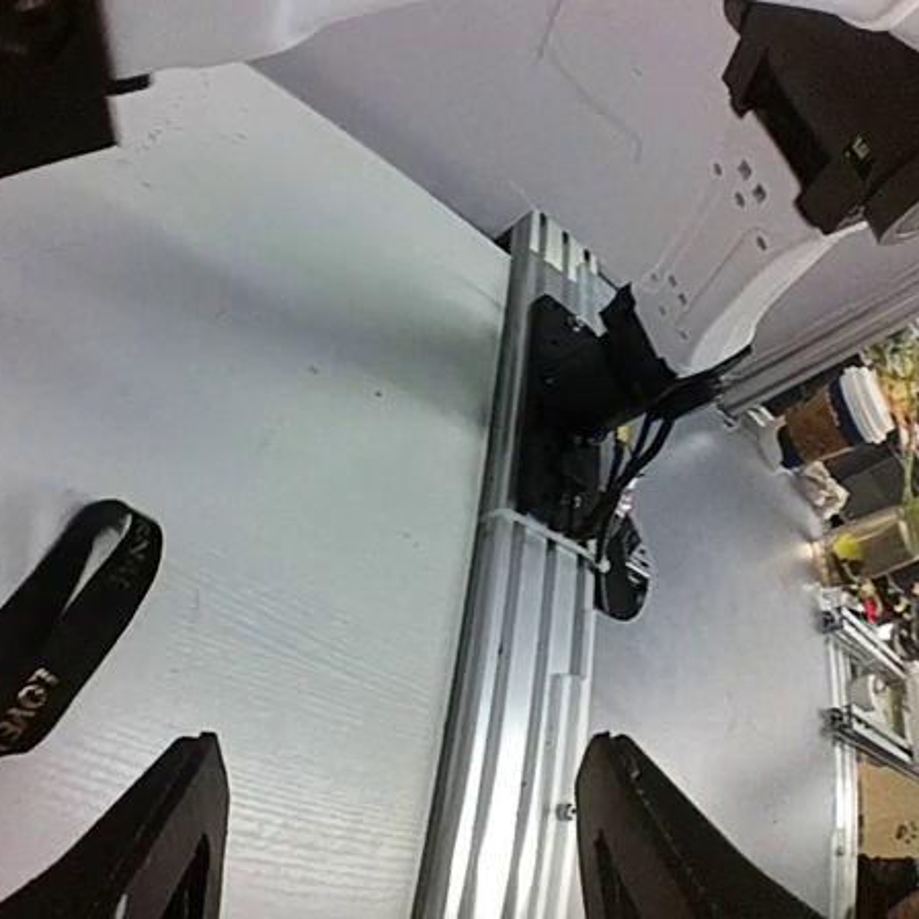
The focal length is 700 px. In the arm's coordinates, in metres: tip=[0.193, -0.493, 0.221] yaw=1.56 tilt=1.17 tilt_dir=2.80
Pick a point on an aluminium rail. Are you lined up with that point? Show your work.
Aluminium rail: at (520, 614)
Where the gripper would land if lowered straight down: (97, 787)
Offset right in the image ≈ 0.223 m
Offset up in the image ≈ 0.121 m
Image right, in the arm's axes = (cos(yaw), sin(yaw)) = (cos(1.56), sin(1.56)) = (0.011, 1.000)
Image up, in the arm's axes = (-sin(yaw), cos(yaw)) = (-1.000, 0.011)
Move = offset right × image right + offset up × image up = 0.223 × (0.011, 1.000) + 0.121 × (-1.000, 0.011) = (-0.119, 0.224) m
Goal = tip + move = (0.193, -0.493) + (-0.119, 0.224) = (0.074, -0.269) m
Distance to move = √((-0.119)² + 0.224²) = 0.254 m
Lined up (within 0.02 m)? 0.254 ≥ 0.02, so no
